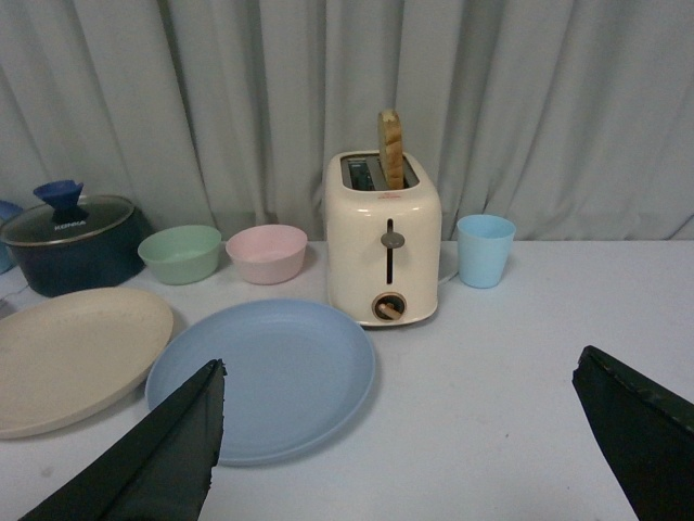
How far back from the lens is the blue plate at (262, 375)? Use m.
I'd estimate 0.45 m.
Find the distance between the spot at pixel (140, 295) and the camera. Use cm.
56 cm or so.
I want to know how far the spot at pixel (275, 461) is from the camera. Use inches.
Looks like 15 in.
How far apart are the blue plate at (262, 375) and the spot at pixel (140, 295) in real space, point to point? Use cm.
Roughly 22 cm.
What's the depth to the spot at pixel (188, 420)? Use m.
The depth is 0.08 m.
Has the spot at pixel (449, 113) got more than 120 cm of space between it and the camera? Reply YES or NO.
NO
